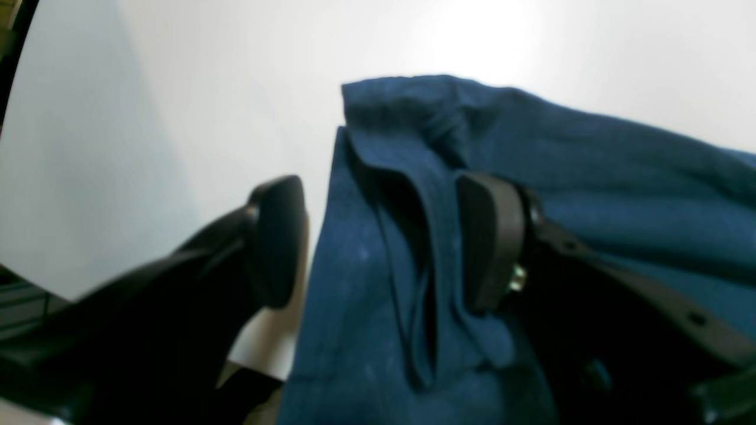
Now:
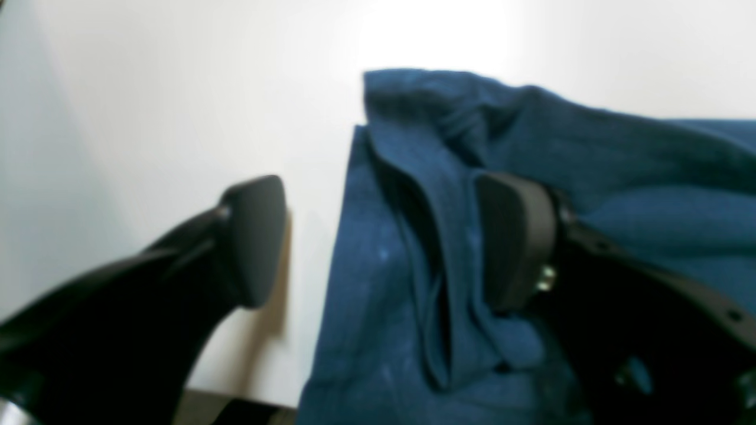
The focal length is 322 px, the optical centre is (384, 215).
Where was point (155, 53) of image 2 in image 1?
[242, 35]
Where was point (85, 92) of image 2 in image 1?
[169, 65]
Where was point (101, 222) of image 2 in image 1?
[168, 194]
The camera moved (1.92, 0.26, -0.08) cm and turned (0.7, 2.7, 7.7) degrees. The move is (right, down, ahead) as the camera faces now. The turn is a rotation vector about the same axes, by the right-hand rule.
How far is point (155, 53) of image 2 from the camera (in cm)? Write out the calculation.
In image 1: (242, 35)
Lens distortion: small
Without the rotation = (242, 35) rotated by (-0.7, -2.7, -7.7) degrees = (201, 58)
Parallax in x = 201 - 155 = 46 px
Pixels from centre = 201 - 384 = -183 px
Depth = (focal length * move right - pixels from centre * move ahead) / parallax = (322 * 1.92 - (-183) * (-0.08)) / 46 = (618.24 - 14.64) / 46 = 603.6 / 46 = 13.1 cm
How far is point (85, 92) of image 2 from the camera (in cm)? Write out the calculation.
In image 1: (169, 65)
Lens distortion: small
Without the rotation = (169, 65) rotated by (-0.7, -2.7, -7.7) degrees = (129, 97)
Parallax in x = 129 - 85 = 44 px
Pixels from centre = 129 - 384 = -255 px
Depth = (focal length * move right - pixels from centre * move ahead) / parallax = (322 * 1.92 - (-255) * (-0.08)) / 44 = (618.24 - 20.4) / 44 = 597.84 / 44 = 13.6 cm
